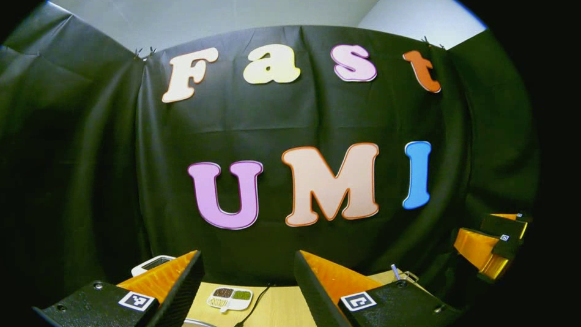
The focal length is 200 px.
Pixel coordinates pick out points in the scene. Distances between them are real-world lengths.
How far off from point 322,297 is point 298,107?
715 mm

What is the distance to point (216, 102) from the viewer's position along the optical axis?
0.74 meters

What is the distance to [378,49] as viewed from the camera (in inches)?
29.06

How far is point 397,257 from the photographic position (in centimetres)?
70.6

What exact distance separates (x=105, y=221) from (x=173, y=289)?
76.0 cm

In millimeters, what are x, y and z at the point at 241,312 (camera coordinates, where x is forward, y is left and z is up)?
(468, 129, -577)

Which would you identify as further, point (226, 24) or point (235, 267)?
point (226, 24)

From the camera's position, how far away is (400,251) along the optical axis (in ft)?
2.32

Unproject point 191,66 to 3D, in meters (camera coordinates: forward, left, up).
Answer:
(0.780, 0.467, 0.566)

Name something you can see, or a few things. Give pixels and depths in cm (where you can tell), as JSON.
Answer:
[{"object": "small white divided dish", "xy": [230, 297], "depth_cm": 53.7}, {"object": "thin dark cord", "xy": [250, 310]}, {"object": "white appliance", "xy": [153, 264]}]

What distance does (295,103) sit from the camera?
0.72 m

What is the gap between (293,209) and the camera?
682 millimetres

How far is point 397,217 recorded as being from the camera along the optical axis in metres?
0.70

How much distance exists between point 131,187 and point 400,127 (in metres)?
1.19

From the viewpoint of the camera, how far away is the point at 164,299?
60 mm

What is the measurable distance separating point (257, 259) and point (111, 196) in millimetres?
670
